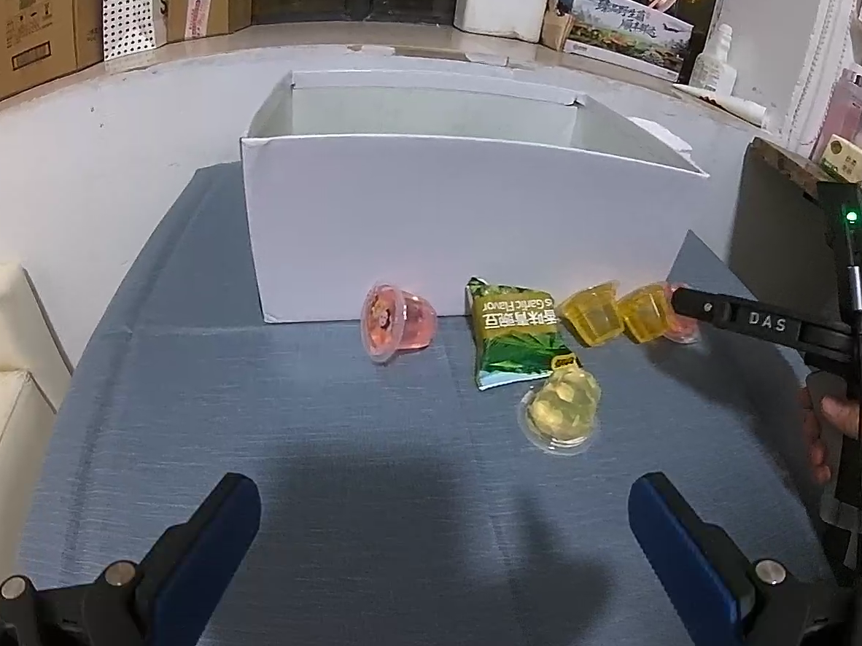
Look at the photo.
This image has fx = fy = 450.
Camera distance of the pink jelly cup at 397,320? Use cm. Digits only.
24.2
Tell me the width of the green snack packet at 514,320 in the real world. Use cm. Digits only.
5.1
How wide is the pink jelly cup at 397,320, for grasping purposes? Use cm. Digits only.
4.4
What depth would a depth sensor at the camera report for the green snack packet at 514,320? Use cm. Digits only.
26.1
